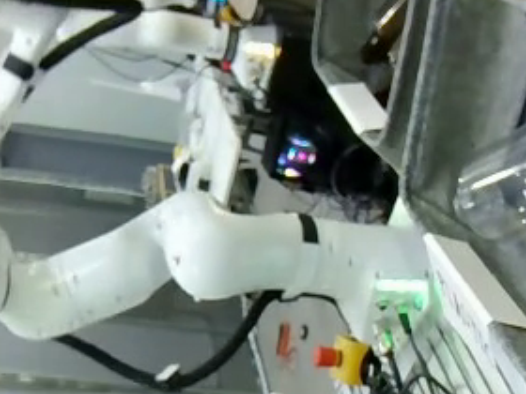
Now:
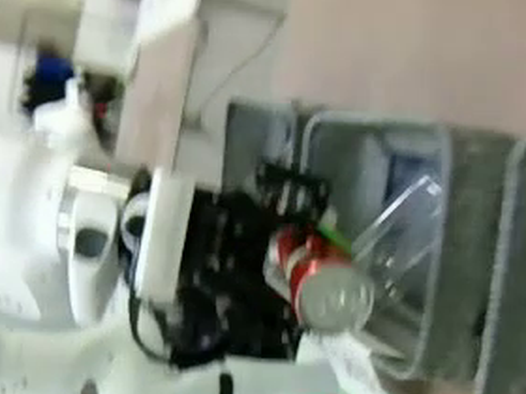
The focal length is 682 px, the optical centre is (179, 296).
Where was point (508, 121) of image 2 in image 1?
out of view
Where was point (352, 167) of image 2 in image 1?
[491, 40]
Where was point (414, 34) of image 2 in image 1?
out of view
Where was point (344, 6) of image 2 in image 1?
out of view
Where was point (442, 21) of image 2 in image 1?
out of view
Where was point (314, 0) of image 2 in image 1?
out of view
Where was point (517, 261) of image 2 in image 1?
out of view
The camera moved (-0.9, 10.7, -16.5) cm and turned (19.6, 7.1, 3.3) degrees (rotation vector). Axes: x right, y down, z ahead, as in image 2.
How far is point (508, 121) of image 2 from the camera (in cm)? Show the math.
In image 1: out of view, so can't triangulate
Depth by eye ~ 54.0 cm
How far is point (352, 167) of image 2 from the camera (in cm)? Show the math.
In image 1: (491, 40)
Lens distortion: too large to triangulate
Depth by eye ~ 74.7 cm
